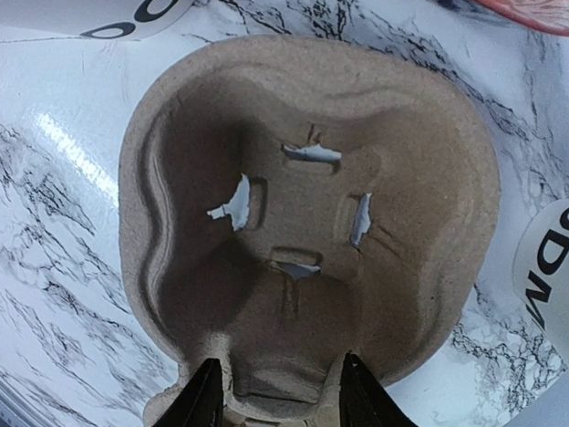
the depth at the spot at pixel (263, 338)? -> About 10 cm from the camera.
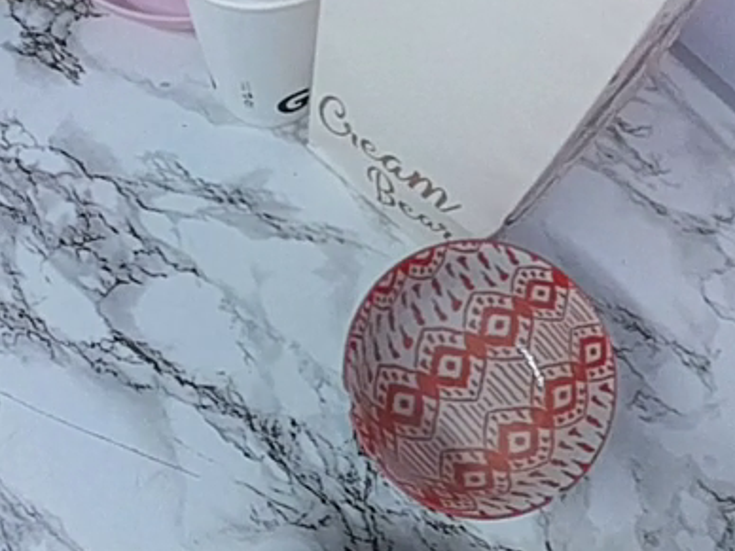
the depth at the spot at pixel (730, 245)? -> About 36 cm from the camera.
